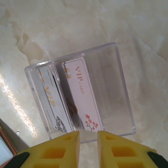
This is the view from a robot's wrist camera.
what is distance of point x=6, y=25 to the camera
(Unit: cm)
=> 18.6
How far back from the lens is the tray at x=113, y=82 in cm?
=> 20.5
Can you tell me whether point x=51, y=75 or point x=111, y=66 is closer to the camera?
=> point x=51, y=75
